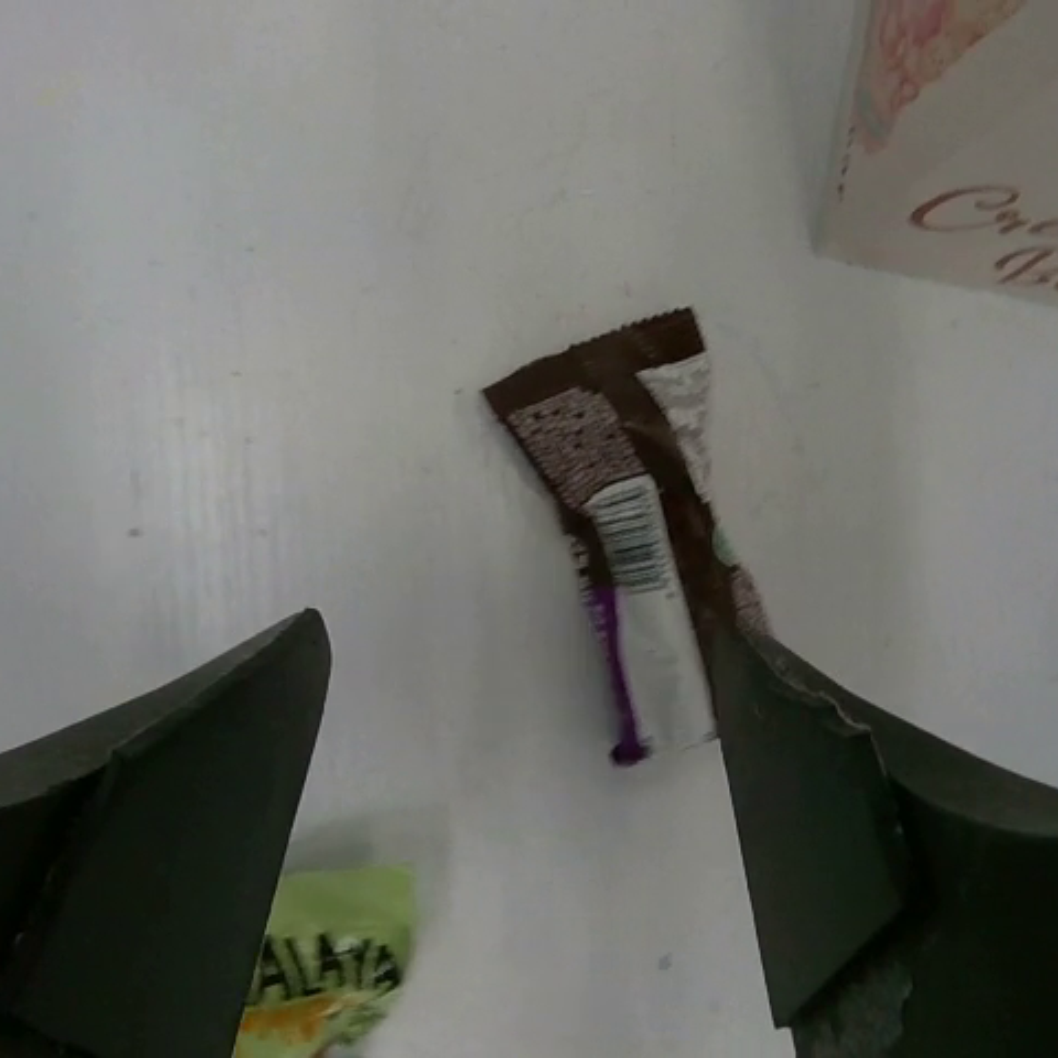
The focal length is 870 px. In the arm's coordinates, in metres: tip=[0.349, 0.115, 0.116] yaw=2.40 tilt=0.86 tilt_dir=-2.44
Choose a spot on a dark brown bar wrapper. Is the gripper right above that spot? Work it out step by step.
Dark brown bar wrapper: at (620, 530)
Spot straight below the gripper: (482, 588)
Error right in the image ≈ 0.035 m
Error up in the image ≈ 0.018 m
Image right, in the arm's axes = (cos(yaw), sin(yaw)) = (cos(2.40), sin(2.40)) = (-0.737, 0.675)
Image up, in the arm's axes = (-sin(yaw), cos(yaw)) = (-0.675, -0.737)
Move = error right · image right + error up · image up = 0.035 · (-0.737, 0.675) + 0.018 · (-0.675, -0.737) = (-0.038, 0.010) m
New position = tip + move = (0.349, 0.115) + (-0.038, 0.010) = (0.311, 0.125) m
Distance to move = √((-0.038)² + 0.010²) = 0.039 m
Lined up (within 0.02 m)? 0.039 ≥ 0.02, so no
